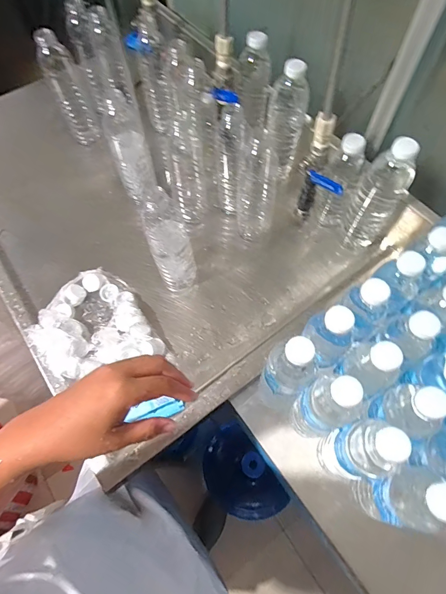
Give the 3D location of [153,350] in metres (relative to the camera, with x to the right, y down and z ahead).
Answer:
(-0.108, 0.083, 0.546)

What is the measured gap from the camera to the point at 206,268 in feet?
2.074

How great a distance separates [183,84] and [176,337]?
0.436 meters

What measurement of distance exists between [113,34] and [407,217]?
0.648 m

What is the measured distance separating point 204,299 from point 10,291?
0.330 metres

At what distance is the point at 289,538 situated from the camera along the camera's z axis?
117.2cm

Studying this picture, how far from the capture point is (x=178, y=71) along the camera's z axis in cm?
60.0

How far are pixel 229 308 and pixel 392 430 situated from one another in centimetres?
30.8

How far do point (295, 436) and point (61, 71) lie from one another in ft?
2.537

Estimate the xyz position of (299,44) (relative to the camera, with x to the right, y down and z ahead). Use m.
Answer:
(0.147, -0.487, 0.681)

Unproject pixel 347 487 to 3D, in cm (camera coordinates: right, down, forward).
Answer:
(17.7, 27.0, 50.0)

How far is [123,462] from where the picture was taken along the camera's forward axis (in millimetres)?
481

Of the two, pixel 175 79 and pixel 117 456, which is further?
pixel 175 79

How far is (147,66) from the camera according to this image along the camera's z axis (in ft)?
2.168

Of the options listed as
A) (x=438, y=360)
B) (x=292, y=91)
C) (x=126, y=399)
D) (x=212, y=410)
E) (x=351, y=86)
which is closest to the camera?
(x=126, y=399)

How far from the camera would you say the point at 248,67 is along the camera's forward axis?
613 millimetres

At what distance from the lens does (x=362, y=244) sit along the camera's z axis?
644 millimetres

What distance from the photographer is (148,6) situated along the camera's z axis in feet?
2.338

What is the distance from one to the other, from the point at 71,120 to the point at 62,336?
47.3 cm

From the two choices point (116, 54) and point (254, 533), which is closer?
point (116, 54)

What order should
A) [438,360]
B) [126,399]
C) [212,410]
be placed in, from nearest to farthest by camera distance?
[126,399]
[438,360]
[212,410]

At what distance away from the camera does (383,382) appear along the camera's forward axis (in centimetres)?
42.6
